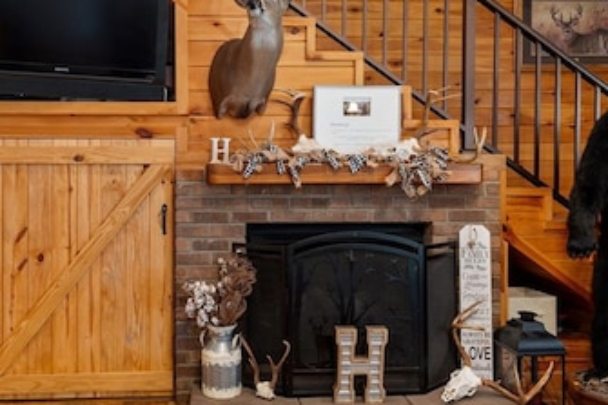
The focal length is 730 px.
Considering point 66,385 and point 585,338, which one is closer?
point 66,385

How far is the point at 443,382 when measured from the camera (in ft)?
11.8

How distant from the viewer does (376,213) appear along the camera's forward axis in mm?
3641

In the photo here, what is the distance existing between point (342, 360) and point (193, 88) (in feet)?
4.90

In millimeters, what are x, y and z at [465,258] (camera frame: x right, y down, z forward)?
(775, 271, 3635)

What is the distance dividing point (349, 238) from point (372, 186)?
0.32 meters

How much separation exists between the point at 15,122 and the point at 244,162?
1.15m

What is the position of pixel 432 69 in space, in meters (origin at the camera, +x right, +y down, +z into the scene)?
(0.86, -0.90, 4.99)

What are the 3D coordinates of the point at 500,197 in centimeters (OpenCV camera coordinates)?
(97, -3, 374)

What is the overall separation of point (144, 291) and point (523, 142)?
9.62 feet

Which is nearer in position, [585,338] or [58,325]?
[58,325]

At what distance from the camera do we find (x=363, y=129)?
142 inches

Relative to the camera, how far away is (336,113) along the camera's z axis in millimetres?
3616

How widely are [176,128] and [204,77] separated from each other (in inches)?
11.4

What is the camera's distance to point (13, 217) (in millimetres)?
3422

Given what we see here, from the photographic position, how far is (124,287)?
11.6ft

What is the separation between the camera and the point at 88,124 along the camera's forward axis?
3481mm

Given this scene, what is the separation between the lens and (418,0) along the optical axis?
5098 millimetres

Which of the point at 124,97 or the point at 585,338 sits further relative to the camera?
the point at 585,338

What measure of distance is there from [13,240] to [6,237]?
0.13 feet

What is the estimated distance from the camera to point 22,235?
343 centimetres
